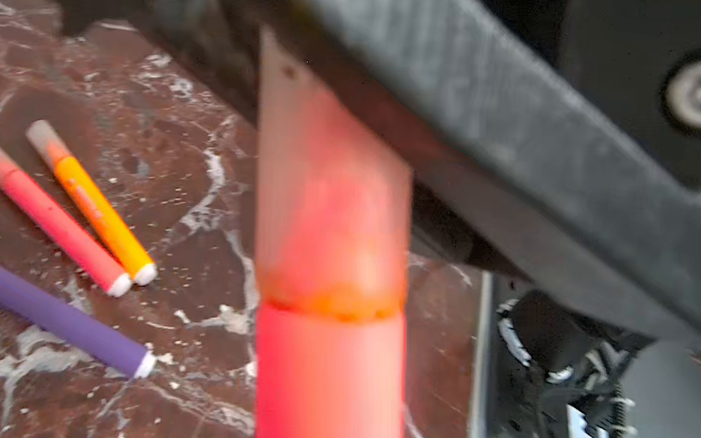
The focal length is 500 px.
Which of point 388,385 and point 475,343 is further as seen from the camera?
point 475,343

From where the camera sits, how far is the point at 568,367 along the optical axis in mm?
440

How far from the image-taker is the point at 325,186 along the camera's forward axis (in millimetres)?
47

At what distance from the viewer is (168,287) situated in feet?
1.070

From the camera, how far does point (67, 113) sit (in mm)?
367

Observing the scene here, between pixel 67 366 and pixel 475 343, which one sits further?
pixel 475 343

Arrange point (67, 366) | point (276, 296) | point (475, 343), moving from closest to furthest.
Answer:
point (276, 296), point (67, 366), point (475, 343)

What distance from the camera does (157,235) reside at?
34.4 centimetres

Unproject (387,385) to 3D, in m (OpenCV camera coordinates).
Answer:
(0.003, 0.014, 0.049)

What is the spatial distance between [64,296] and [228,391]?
0.353ft

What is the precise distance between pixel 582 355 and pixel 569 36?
0.412 m

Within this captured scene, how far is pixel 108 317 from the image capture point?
293 millimetres

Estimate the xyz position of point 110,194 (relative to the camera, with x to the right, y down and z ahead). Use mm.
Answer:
(-168, -17, 344)

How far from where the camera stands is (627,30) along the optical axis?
0.192ft

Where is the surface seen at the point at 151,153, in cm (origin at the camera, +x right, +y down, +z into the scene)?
(-15.7, -4.9, 38.6)

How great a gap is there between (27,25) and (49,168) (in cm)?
15.8

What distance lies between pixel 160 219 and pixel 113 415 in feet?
0.421

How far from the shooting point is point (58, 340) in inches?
10.70

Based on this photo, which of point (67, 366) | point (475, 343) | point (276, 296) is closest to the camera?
point (276, 296)

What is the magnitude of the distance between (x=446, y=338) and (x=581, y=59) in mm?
389

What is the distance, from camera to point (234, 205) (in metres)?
0.400

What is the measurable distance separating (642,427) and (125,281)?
45.4cm
